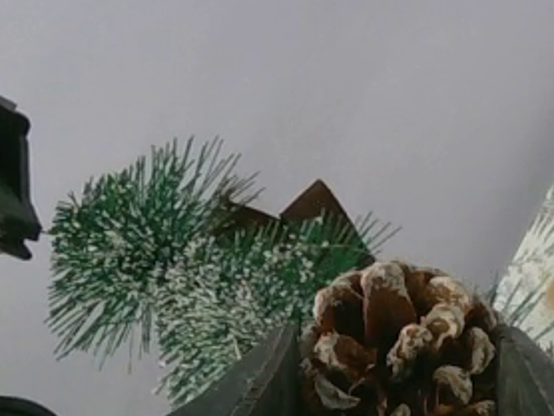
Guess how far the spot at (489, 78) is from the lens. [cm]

91.4

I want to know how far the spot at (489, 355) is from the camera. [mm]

131

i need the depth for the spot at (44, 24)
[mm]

844

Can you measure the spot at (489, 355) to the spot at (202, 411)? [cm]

5.5

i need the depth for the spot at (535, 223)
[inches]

33.1

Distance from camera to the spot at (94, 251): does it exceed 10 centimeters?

yes

